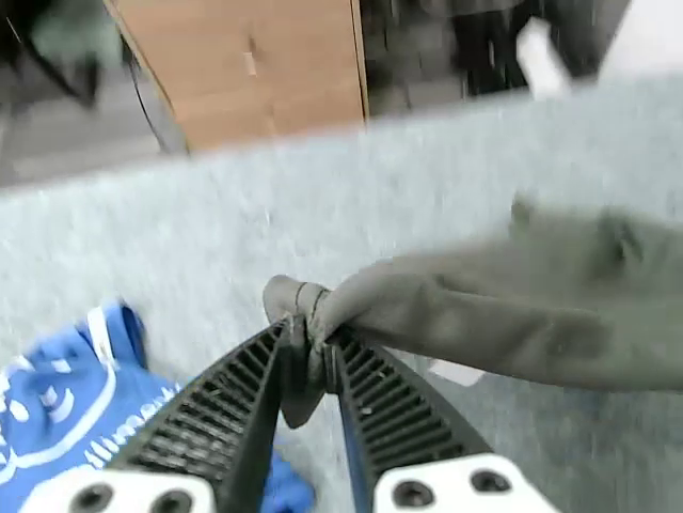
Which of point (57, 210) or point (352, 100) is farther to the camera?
point (352, 100)

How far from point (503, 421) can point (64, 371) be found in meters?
0.357

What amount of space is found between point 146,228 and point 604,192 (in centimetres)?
45.7

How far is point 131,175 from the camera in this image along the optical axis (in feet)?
1.897

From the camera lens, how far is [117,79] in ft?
5.568

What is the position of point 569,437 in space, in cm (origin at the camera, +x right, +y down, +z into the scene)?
(17.0, 13.2, 34.4)

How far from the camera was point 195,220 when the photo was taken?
1.711 ft

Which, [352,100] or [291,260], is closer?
[291,260]

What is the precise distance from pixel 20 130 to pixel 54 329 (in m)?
1.512

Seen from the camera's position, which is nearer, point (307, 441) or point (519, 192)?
point (307, 441)

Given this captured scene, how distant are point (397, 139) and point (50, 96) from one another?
1.674 metres

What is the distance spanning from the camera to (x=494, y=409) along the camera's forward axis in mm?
363

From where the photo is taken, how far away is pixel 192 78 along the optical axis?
3.128 feet

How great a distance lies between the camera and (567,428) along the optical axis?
0.347m

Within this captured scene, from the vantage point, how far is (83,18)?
1.909 meters

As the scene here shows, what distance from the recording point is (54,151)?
1.590m

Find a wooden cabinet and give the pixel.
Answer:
[257, 64]

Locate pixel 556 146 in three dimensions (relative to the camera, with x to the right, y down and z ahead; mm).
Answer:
(221, -100, 471)
